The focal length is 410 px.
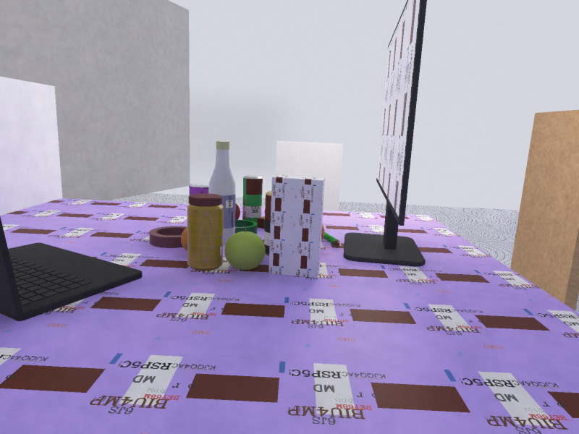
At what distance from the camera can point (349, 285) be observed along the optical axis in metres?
0.73

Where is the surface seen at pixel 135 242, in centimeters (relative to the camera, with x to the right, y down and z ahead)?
(-34.5, 5.8, 93.1)

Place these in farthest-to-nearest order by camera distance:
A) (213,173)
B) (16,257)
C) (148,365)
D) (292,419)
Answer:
1. (213,173)
2. (16,257)
3. (148,365)
4. (292,419)

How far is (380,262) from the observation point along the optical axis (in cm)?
85.6

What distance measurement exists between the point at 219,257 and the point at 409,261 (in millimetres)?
383

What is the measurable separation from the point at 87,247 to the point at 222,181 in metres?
0.32

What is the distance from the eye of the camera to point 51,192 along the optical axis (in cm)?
136.2

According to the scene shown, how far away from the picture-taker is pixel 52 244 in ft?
2.91

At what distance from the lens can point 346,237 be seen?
1.02 m

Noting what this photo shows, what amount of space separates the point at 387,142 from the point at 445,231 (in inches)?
15.31

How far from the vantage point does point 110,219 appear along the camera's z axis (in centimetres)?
114.3

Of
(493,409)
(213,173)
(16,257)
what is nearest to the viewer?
(493,409)

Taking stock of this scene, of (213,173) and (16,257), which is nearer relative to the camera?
(16,257)

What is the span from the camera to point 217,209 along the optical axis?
2.465ft

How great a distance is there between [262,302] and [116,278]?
0.812 ft

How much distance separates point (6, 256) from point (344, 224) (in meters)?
0.86

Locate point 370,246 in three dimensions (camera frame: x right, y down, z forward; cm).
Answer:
(18.4, 6.7, 94.8)

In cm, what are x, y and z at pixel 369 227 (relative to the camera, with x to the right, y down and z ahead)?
(22.8, 3.0, 118.3)

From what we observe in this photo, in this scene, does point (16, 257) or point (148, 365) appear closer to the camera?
point (148, 365)

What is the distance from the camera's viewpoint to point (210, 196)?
0.76 meters

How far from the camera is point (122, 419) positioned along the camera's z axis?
374 mm

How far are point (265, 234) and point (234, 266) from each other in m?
0.13

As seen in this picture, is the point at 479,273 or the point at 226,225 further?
the point at 226,225
